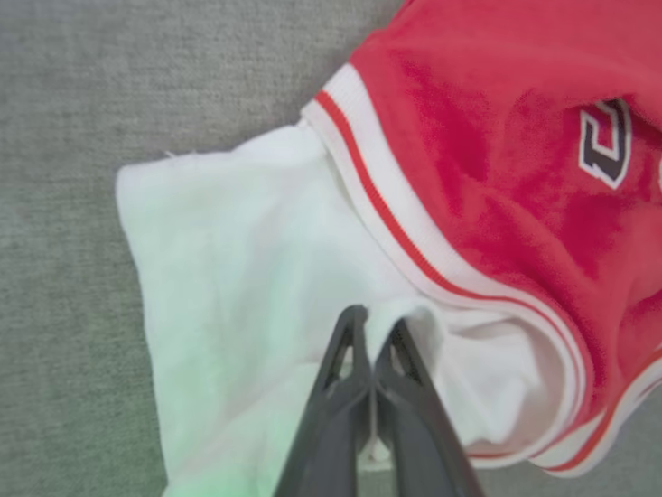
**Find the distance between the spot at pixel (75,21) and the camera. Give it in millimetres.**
Roughly 116 millimetres

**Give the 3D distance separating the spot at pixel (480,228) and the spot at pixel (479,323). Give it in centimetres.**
Roughly 2.8 centimetres

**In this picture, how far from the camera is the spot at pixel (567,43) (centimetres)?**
Roughly 13.4 centimetres

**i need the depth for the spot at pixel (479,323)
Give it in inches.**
Roughly 4.7 inches

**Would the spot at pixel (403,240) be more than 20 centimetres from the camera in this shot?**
No

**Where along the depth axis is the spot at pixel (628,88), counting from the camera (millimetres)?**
Roughly 128 millimetres

